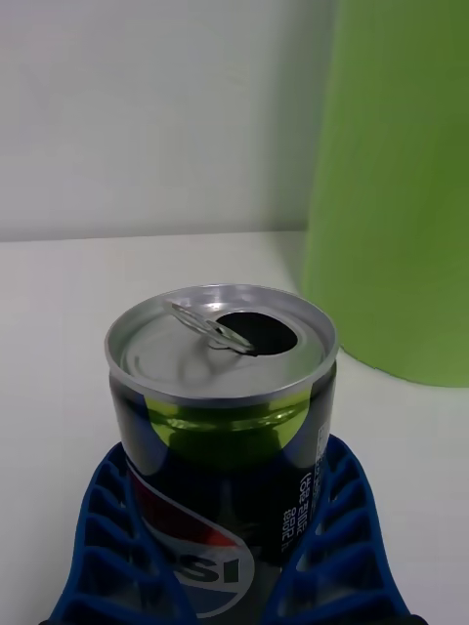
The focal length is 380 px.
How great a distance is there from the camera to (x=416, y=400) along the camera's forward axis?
19.6 centimetres

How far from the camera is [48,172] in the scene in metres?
0.272

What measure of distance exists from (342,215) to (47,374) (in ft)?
0.572

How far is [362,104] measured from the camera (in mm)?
145

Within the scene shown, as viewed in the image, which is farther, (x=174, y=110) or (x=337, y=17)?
(x=174, y=110)

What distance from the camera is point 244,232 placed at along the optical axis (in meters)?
0.313

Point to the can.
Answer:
(223,430)

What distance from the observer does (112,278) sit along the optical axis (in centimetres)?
26.9

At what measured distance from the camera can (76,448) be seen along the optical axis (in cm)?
17.6

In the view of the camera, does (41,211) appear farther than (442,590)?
Yes

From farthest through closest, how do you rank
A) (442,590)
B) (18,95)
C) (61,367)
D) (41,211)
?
1. (41,211)
2. (18,95)
3. (61,367)
4. (442,590)

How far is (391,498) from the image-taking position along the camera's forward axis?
0.160 m

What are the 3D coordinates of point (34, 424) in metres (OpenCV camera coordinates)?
(-0.097, 0.054, 0.186)

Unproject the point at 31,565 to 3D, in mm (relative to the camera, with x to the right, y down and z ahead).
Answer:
(-75, 93, 141)

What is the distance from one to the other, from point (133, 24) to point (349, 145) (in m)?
0.155

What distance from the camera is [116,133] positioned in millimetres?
257

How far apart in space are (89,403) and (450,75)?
0.200 metres

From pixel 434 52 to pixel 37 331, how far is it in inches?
9.19
